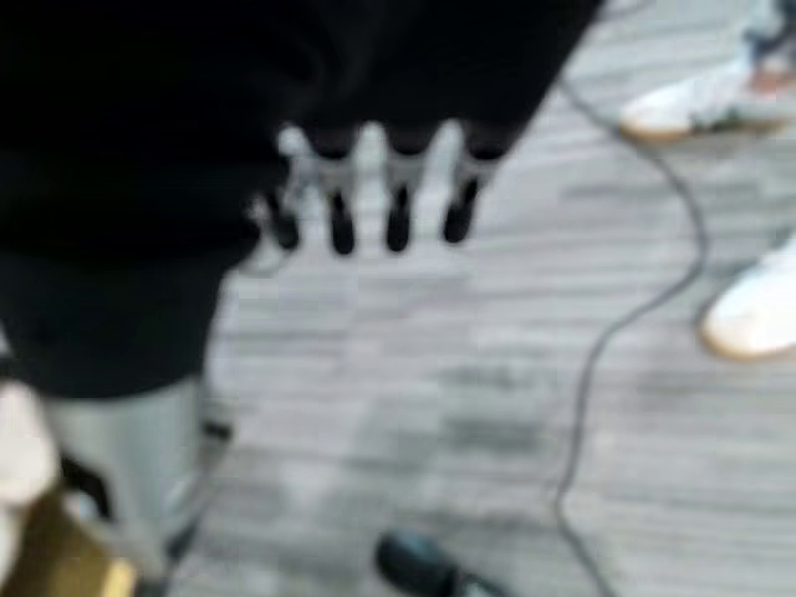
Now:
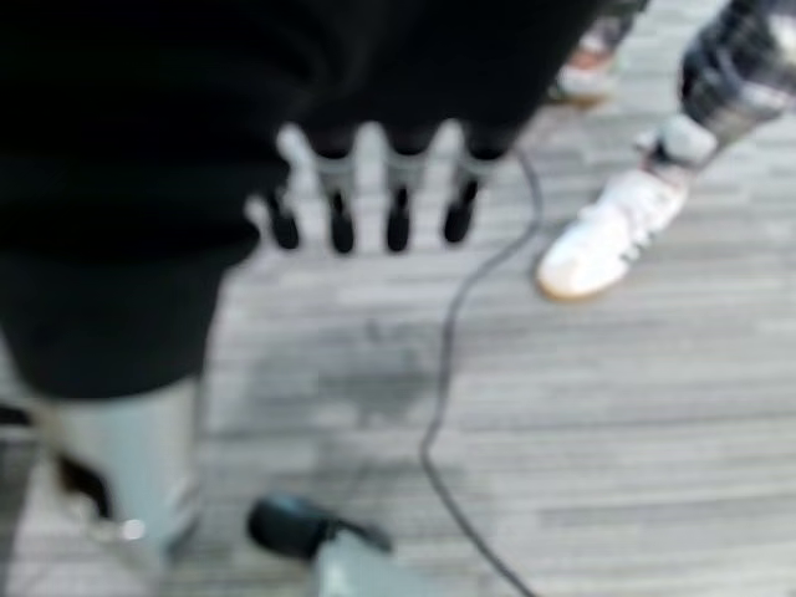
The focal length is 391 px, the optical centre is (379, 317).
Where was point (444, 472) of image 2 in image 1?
[586, 540]
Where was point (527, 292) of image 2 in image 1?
[689, 346]
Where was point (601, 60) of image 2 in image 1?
[783, 81]
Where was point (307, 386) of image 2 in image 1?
[433, 425]
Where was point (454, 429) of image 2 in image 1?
[594, 493]
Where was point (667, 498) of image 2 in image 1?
out of view
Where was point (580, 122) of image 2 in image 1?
[756, 150]
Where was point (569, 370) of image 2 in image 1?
[741, 441]
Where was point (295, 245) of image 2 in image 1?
on the gripper
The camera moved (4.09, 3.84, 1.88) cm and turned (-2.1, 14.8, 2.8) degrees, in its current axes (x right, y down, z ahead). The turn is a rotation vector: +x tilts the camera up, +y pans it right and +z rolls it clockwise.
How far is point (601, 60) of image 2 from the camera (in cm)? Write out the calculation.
In image 1: (783, 81)
Lens distortion: too large to triangulate
Depth ≈ 66.2 cm
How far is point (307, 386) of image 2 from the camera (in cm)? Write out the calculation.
In image 1: (433, 425)
Lens distortion: small
With the camera's turn undone = (433, 425) rotated by (2.1, -14.8, -2.8) degrees = (336, 409)
Disparity in x = 336 - 307 = 29 px
Pixels from centre = 336 - 379 = -43 px
Depth = (focal length · move right - pixels from centre · move ahead) / disparity = (391 · 4.09 - (-43) · 1.88) / 29 = (1599.19 - (-80.84)) / 29 = 1680.03 / 29 = 57.9 cm
